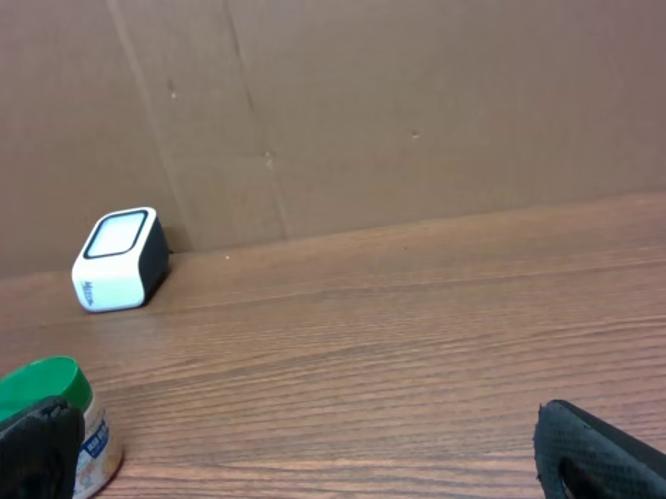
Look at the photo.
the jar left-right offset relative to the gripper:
left: 0.18 m
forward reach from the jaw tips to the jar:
0.18 m
